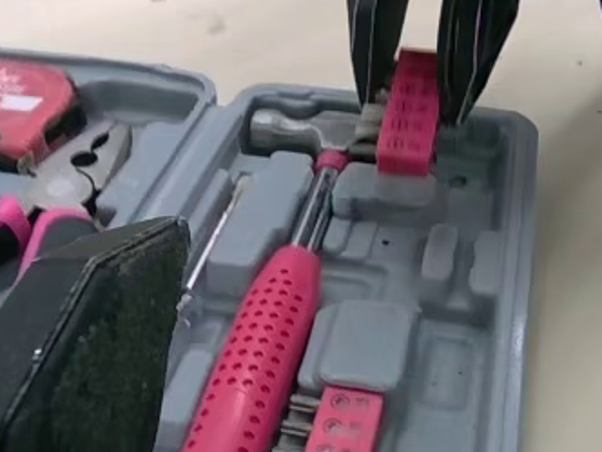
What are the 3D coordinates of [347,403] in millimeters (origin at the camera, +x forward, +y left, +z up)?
(182, -12, -46)

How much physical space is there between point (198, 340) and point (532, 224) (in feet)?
0.368

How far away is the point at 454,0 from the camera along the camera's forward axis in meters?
0.208

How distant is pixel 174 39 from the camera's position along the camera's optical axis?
37.6cm

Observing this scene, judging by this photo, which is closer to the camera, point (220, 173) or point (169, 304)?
point (169, 304)

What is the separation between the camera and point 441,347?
0.207 m

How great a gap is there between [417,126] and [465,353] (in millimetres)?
71

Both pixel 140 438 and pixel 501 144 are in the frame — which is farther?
pixel 501 144

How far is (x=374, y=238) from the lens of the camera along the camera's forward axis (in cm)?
23.8

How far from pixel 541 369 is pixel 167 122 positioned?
0.174 meters

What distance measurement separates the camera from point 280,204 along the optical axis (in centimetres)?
24.1

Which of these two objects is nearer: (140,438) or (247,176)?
(140,438)

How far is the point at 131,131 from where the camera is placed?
281 mm

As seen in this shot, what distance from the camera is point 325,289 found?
0.747ft

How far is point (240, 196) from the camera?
0.250m

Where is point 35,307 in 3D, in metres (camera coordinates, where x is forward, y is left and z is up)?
(0.071, 0.025, -0.008)

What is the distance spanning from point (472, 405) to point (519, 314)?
1.19 inches
